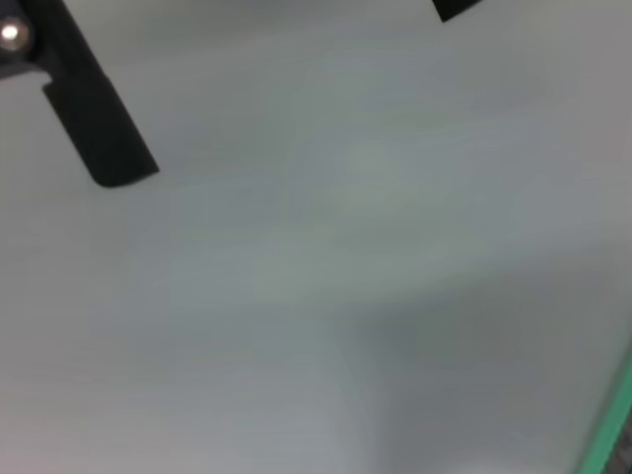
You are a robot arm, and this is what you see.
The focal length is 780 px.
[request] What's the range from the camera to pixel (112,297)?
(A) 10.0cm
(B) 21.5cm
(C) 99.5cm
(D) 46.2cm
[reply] (B)
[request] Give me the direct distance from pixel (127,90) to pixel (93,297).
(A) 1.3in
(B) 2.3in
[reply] (B)
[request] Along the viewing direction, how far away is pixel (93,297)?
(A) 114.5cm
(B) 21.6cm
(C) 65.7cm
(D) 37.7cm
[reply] (B)
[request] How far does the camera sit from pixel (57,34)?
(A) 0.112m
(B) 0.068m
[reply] (A)
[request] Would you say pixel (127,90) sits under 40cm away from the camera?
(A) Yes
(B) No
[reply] (A)
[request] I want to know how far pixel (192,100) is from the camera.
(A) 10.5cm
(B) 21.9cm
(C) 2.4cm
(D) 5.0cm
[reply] (B)
